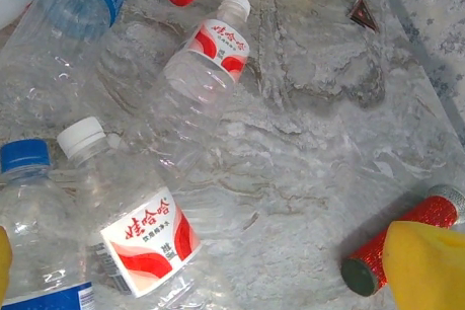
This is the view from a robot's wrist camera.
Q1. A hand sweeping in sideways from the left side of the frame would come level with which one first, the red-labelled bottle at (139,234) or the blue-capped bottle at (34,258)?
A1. The blue-capped bottle.

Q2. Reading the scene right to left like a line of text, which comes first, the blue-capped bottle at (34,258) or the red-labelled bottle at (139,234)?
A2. The red-labelled bottle.

